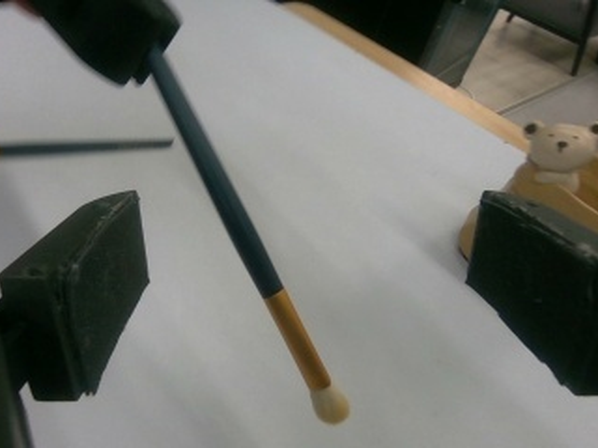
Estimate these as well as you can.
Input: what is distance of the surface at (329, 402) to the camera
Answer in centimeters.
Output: 12.4
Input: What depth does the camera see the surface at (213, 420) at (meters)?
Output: 0.171
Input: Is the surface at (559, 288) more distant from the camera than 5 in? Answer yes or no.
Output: no
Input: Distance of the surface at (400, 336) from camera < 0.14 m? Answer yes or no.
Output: no
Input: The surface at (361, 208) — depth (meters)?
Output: 0.290
